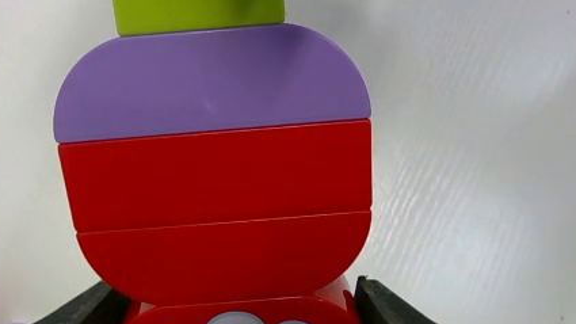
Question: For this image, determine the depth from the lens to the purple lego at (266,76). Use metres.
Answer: 0.103 m

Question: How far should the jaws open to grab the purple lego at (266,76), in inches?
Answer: 0.7 in

